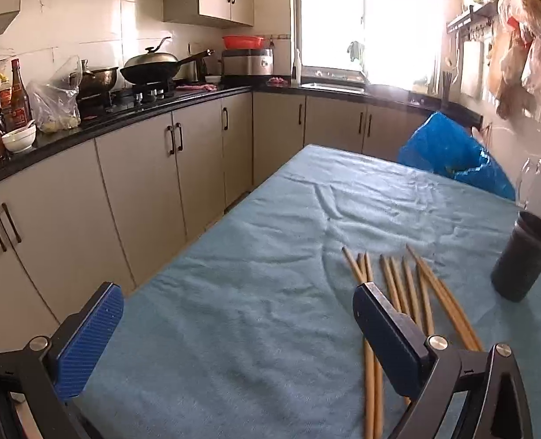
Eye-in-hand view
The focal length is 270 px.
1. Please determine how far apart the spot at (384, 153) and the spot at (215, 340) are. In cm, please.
Approximately 152.8 centimeters.
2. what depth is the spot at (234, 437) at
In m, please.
0.148 meters or so.
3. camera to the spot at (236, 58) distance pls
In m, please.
Roughly 1.482 meters from the viewpoint.
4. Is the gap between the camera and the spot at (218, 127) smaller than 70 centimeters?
No.
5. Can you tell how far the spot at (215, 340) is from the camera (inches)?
8.7 inches, roughly.
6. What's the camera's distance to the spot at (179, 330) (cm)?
Somewhere near 22.5 centimeters.
